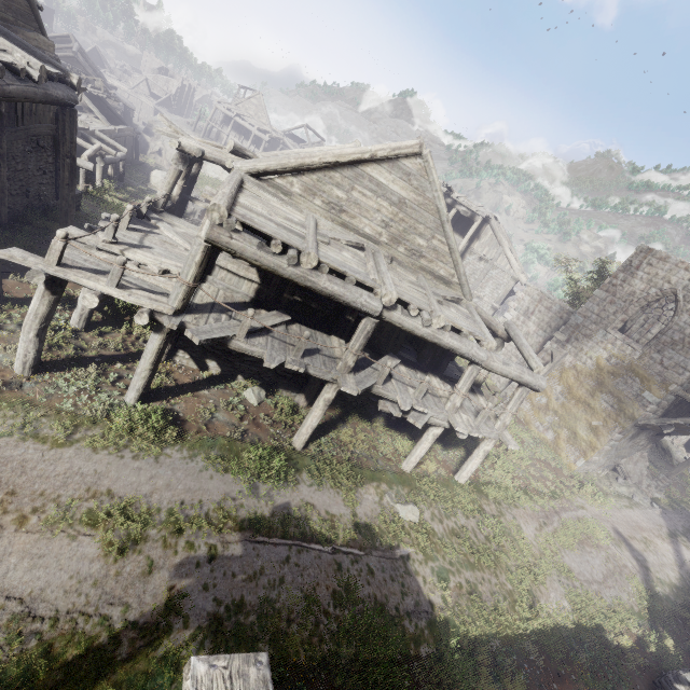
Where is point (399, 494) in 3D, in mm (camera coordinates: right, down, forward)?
(1733, 4754, 10984)

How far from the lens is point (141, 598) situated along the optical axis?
5715 mm

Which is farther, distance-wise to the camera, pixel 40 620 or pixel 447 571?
pixel 447 571

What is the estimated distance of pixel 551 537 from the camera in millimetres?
12945

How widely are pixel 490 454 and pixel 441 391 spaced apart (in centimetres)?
606

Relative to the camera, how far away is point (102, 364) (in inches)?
370

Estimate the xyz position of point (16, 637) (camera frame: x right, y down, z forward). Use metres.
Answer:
(-4.51, 4.02, 4.73)

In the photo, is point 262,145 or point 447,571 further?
point 262,145

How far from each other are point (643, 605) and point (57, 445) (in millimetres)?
18551

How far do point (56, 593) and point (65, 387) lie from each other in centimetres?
469

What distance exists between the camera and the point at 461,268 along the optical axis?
11.7 m

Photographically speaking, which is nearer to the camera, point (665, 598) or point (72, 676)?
point (72, 676)

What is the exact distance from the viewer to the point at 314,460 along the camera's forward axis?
10602mm

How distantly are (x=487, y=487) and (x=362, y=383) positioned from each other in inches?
319

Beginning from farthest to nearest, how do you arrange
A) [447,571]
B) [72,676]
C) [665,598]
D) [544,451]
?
1. [544,451]
2. [665,598]
3. [447,571]
4. [72,676]

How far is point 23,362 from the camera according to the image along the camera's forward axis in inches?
308

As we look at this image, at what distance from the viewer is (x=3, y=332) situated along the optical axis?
338 inches

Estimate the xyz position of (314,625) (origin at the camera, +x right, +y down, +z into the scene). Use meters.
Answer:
(-0.60, 5.49, 6.74)

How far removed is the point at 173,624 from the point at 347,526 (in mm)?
4423

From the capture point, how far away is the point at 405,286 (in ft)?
33.3

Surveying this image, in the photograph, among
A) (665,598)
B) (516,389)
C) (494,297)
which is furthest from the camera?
(494,297)

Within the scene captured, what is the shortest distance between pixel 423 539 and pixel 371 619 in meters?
3.24

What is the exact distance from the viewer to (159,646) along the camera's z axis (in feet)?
17.7
